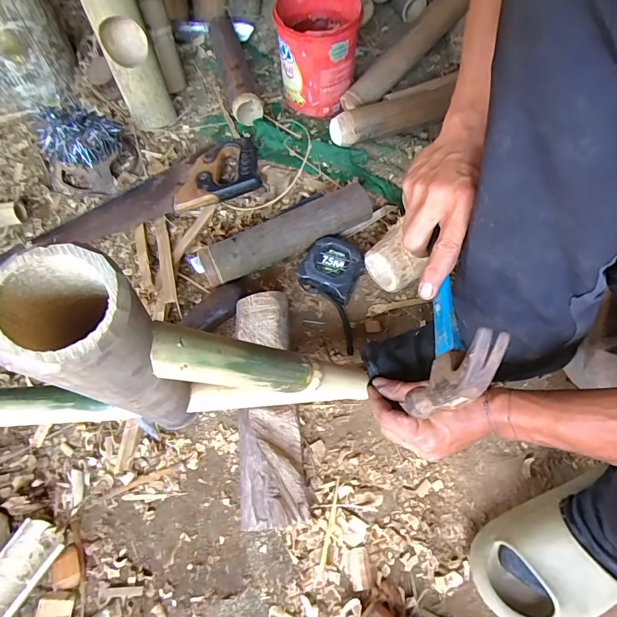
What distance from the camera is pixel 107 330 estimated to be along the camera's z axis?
157 mm

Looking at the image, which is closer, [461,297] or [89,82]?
[461,297]

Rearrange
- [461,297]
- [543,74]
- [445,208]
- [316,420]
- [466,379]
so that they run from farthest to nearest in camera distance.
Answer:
1. [316,420]
2. [461,297]
3. [445,208]
4. [466,379]
5. [543,74]

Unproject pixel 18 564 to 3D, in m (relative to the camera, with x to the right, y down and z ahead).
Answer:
(-0.312, 0.276, 0.419)

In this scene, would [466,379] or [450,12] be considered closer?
[466,379]

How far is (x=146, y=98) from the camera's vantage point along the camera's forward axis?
64.6 cm

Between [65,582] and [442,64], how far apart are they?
1.022 m

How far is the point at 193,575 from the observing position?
0.422 m

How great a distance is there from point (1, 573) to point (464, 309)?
1.830ft

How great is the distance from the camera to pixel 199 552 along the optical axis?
1.420 feet

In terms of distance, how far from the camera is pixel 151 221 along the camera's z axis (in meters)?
0.619

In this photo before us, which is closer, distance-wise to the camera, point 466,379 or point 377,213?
point 466,379

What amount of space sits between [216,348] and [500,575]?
1.319ft

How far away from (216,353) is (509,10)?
0.813 feet

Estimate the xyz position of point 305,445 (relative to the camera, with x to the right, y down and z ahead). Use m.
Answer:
(-0.004, 0.167, 0.477)

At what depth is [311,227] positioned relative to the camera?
559 millimetres

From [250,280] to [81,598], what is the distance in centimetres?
41.5

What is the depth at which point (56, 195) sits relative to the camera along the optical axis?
65.2 centimetres

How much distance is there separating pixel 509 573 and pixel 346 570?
17.2 centimetres

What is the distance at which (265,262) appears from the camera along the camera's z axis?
565 mm

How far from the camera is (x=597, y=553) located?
37.8cm

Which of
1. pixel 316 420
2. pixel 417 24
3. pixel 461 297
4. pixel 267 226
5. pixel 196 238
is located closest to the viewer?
pixel 461 297

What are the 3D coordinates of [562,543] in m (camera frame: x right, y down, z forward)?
(0.252, 0.233, 0.386)
